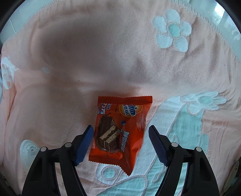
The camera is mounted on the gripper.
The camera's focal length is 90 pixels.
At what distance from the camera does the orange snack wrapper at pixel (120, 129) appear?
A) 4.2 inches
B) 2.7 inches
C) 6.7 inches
A) 4.2 inches
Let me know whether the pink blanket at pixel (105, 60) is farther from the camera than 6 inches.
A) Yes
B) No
B) No
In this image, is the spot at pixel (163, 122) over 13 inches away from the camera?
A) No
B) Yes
A) No
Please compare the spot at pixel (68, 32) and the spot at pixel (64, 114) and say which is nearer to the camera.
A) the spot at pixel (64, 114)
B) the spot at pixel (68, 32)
B) the spot at pixel (68, 32)
